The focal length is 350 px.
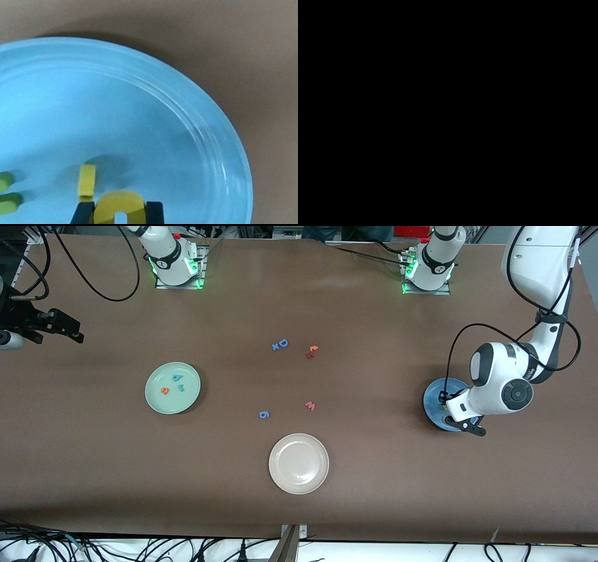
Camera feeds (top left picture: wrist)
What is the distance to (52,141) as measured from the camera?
194 mm

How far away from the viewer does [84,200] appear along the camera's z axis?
0.194 metres

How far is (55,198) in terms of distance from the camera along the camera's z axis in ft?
0.680

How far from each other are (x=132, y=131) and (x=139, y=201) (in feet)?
0.181

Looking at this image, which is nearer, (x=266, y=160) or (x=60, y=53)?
(x=60, y=53)

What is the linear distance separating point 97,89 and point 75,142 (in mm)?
34

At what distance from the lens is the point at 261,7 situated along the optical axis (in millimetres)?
180

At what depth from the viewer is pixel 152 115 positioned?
0.625 ft

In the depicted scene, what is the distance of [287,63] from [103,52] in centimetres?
10.2

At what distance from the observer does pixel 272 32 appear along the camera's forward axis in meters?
0.185

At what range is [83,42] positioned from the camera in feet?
0.505

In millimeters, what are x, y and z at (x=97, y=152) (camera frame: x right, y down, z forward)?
(-29, 23, 199)

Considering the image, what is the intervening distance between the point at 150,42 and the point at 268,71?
68 millimetres

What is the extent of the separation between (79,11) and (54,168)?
8.9 centimetres

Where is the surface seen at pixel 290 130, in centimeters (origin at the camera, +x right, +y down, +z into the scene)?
(8.3, 1.1, 20.8)

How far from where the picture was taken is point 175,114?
0.619 ft

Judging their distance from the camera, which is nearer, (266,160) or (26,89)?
(26,89)

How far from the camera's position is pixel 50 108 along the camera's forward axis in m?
0.186

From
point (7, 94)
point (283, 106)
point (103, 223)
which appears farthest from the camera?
point (283, 106)

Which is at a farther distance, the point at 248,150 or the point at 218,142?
the point at 248,150

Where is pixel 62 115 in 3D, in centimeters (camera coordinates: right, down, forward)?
(-4.7, 0.2, 18.8)

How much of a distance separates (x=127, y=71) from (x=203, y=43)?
43 millimetres

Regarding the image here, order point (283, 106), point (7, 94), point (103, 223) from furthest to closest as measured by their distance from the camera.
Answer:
point (283, 106), point (7, 94), point (103, 223)
